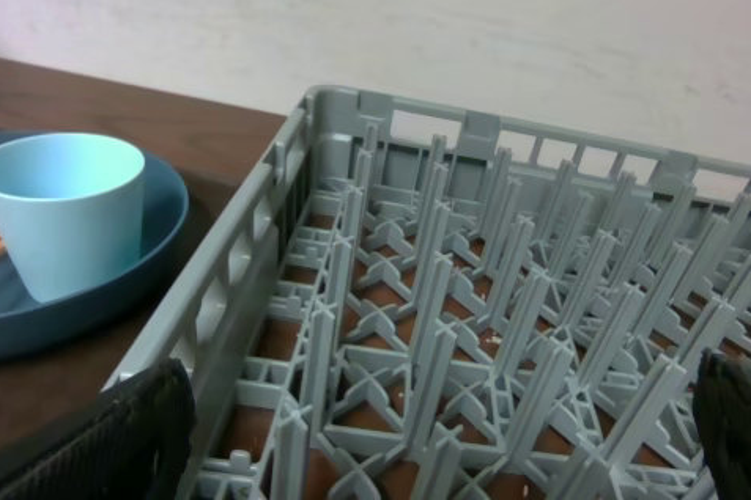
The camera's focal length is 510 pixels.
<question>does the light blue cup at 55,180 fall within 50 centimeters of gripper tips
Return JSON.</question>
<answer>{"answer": true}</answer>
